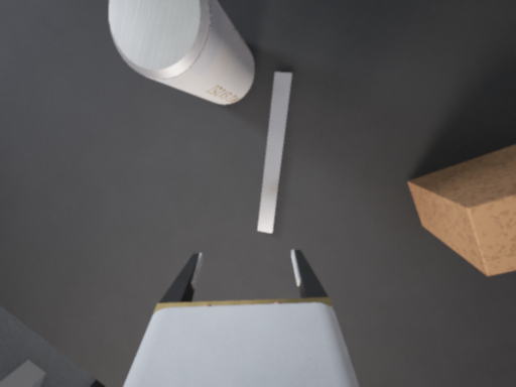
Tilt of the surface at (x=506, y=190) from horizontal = 88 deg
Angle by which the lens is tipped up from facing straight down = 18 deg
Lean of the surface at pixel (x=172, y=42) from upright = 90 deg
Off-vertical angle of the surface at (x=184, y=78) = 0 deg
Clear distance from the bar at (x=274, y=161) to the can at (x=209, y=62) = 2.1 centimetres
